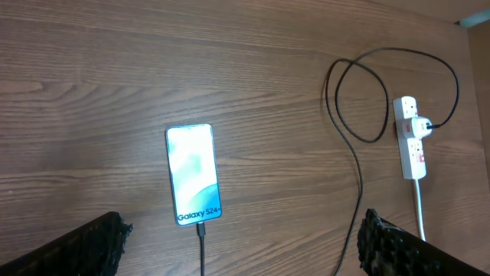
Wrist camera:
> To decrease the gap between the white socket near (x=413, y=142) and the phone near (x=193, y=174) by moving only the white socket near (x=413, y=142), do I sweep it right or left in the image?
left
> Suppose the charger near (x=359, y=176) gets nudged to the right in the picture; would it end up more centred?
no
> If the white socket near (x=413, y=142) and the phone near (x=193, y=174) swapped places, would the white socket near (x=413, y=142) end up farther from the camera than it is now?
no
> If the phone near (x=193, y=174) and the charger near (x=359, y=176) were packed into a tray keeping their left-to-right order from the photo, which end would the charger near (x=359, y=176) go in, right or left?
right
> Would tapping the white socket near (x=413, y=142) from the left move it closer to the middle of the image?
no
